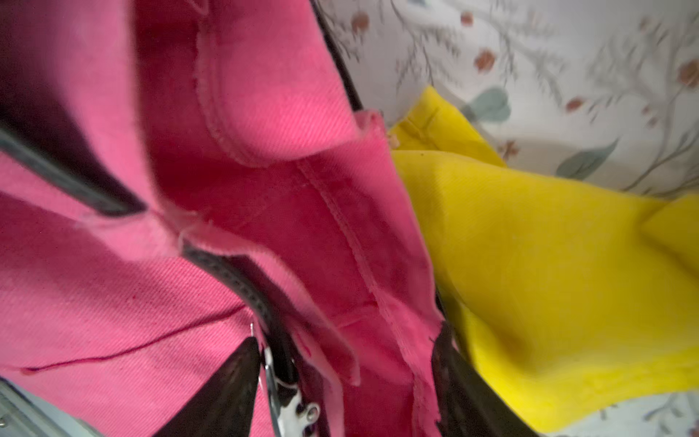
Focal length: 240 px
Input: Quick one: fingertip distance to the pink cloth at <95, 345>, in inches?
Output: Roughly 3.9 in
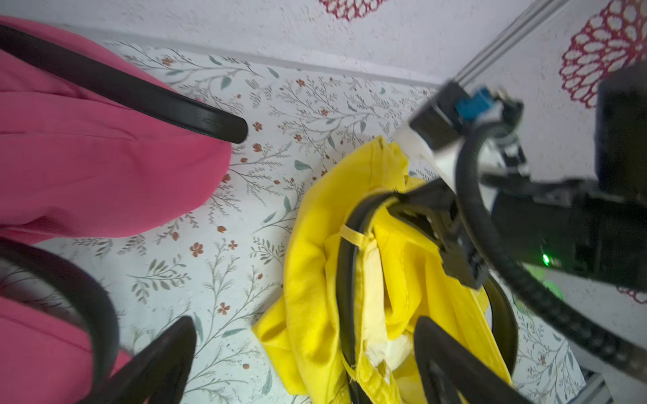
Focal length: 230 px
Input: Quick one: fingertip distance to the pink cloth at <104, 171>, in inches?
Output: Roughly 9.9 in
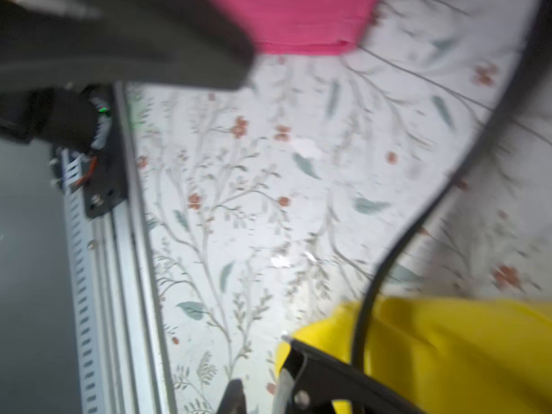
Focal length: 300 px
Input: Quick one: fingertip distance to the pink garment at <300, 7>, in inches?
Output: Roughly 10.7 in
